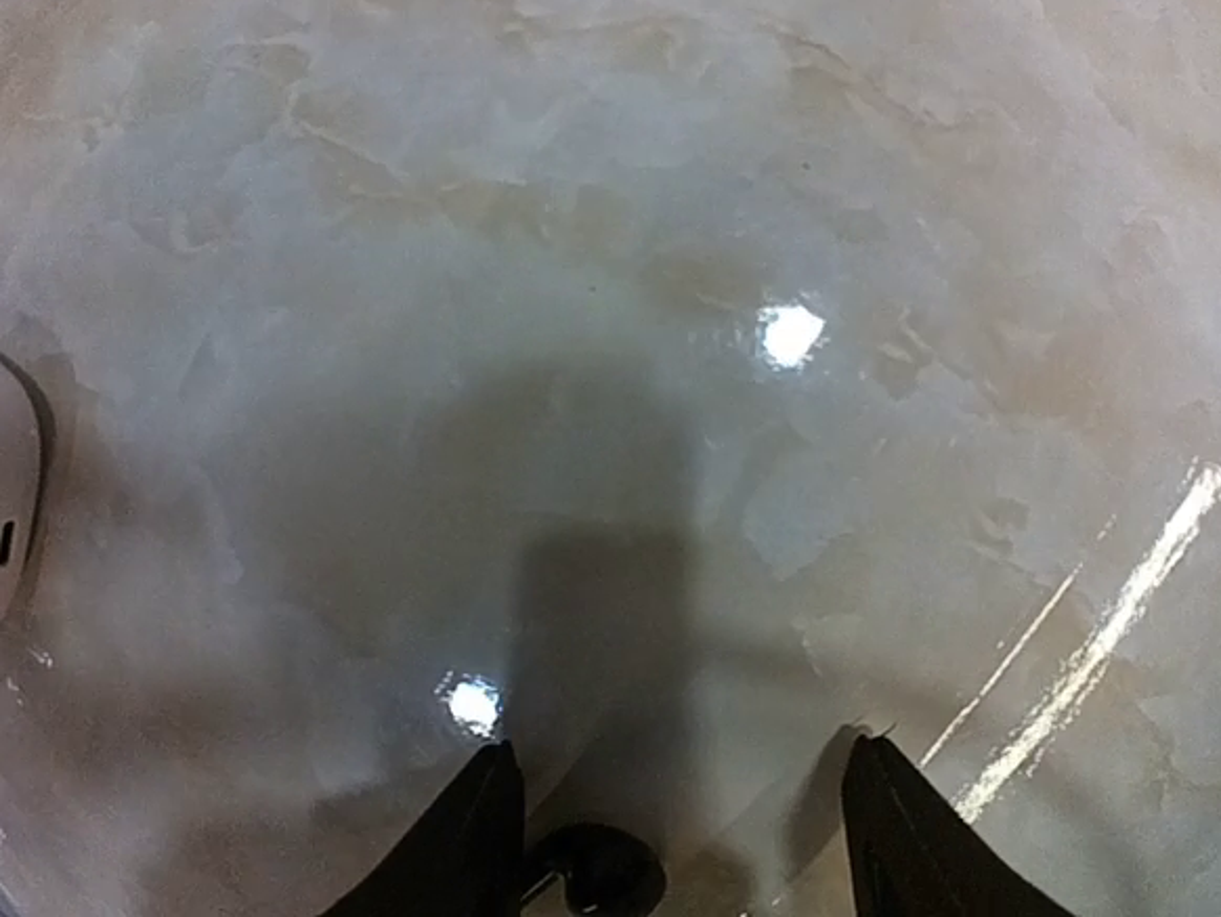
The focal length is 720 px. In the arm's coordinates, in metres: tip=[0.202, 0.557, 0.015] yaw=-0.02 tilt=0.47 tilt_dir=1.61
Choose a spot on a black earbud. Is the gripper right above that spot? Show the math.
Black earbud: pixel (613, 873)
Spot straight below the gripper: (683, 772)
Gap right in the image ≈ -0.011 m
Gap up in the image ≈ -0.017 m
Image right, in the arm's axes = (cos(yaw), sin(yaw)) = (cos(-0.02), sin(-0.02)) = (1.000, -0.020)
Image up, in the arm's axes = (-sin(yaw), cos(yaw)) = (0.020, 1.000)
Move = gap right × image right + gap up × image up = -0.011 × (1.000, -0.020) + (-0.017) × (0.020, 1.000) = (-0.011, -0.017) m
Target = tip + move = (0.202, 0.557) + (-0.011, -0.017) = (0.191, 0.540) m
Length of the move = √((-0.011)² + (-0.017)²) = 0.02025 m
Lined up (within 0.02 m)? 0.02025 ≥ 0.02, so no
